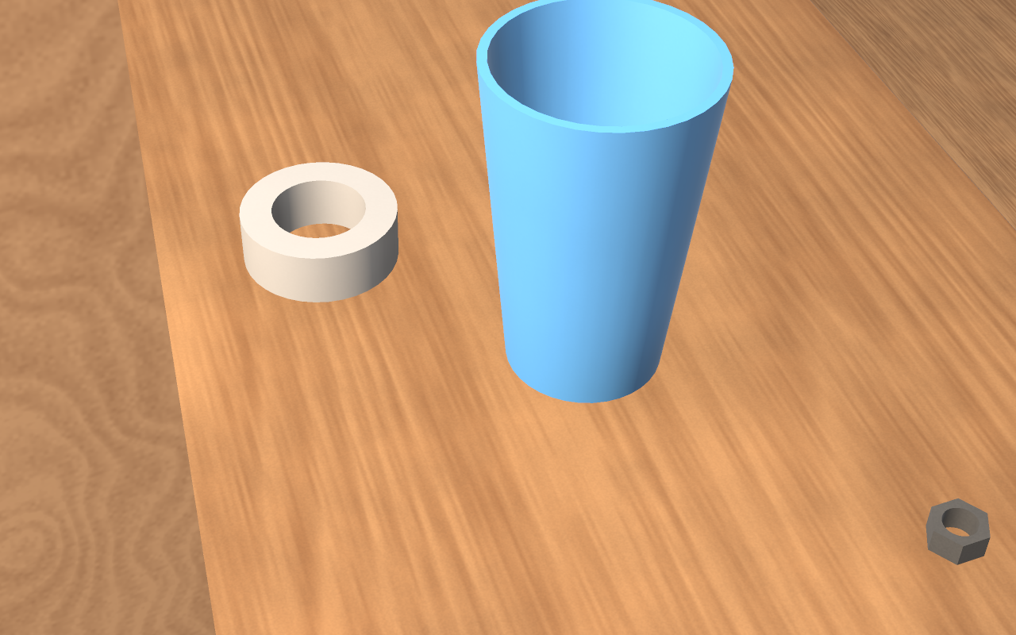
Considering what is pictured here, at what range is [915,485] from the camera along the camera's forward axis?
48.5 cm

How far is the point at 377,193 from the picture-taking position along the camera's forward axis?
0.56 metres

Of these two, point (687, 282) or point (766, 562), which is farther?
point (687, 282)

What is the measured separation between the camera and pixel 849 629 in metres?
0.44

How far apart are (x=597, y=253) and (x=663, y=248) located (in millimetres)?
21

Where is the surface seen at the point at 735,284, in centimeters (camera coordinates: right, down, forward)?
(7.8, -1.1, 55.3)

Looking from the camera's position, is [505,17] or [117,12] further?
[505,17]

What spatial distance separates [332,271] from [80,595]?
186 mm

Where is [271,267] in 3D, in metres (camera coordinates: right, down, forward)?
(-0.079, -0.017, 0.535)

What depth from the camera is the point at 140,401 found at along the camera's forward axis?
13.47 inches

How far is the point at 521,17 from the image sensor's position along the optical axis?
47.1cm

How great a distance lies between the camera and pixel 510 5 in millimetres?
688

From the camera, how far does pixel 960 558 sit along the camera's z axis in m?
0.46

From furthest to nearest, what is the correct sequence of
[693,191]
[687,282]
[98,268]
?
[687,282] > [693,191] > [98,268]

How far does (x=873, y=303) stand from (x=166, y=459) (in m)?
0.28

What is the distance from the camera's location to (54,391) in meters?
0.33

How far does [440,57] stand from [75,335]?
1.167 ft

